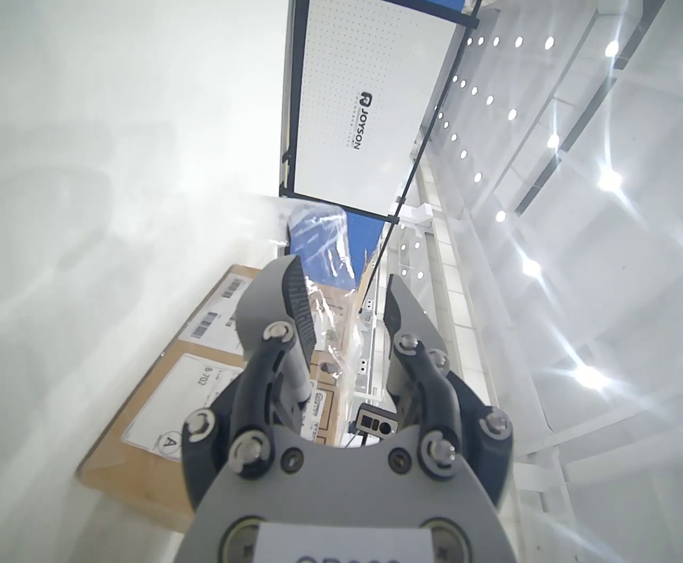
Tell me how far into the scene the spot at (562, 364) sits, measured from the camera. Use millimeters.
4057 mm

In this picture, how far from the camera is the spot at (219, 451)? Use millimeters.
63 mm

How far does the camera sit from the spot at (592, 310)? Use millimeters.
3760 mm

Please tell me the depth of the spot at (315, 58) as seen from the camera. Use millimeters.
1698 mm

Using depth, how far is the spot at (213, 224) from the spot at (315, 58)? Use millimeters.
2074 mm

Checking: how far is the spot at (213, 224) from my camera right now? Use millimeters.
254 mm

